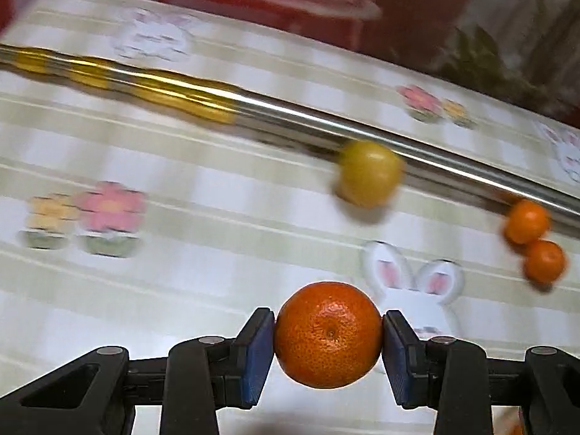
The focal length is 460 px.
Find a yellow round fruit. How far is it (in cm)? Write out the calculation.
Location: (370, 167)
Edges: (353, 203), (381, 145)
Size in the image = sqrt((381 - 353)^2 + (203 - 145)^2) = 64 px
Actual size ≈ 4.3 cm
Depth = focal length * actual size / size in the image = 460 * 4.3 / 64 = 30.9 cm
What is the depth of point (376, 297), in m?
0.289
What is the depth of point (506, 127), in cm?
46.1
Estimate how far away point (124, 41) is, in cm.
36.1
